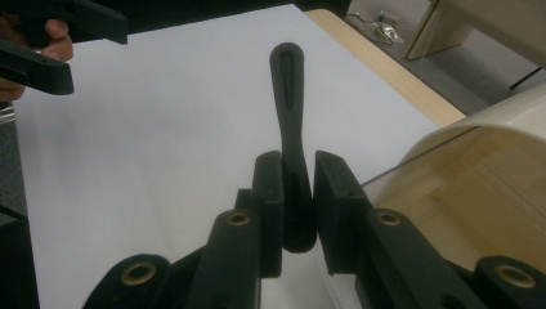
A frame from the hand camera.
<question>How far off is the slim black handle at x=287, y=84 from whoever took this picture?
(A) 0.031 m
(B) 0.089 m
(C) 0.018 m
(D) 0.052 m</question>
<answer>B</answer>
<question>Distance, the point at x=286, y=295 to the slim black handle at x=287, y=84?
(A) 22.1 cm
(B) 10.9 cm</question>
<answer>A</answer>
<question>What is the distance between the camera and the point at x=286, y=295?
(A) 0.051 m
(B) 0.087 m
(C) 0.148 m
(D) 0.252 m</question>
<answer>D</answer>
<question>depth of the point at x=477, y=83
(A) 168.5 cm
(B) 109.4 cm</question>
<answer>A</answer>
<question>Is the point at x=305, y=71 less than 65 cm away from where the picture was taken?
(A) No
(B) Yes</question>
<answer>B</answer>
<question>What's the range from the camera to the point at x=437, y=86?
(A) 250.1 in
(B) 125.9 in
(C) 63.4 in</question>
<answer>C</answer>
